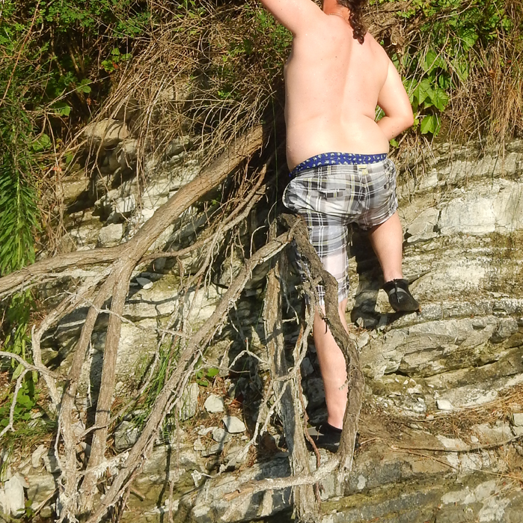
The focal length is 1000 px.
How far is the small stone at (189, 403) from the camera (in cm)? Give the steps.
Edges: (192, 382), (187, 419)
Physical size ≈ 18.6 cm
Apparent size = √((192 - 187)² + (419 - 382)²) = 37 px
Depth = focal length · physical size / apparent size = 1000 · 18.6 / 37 = 502.7 cm
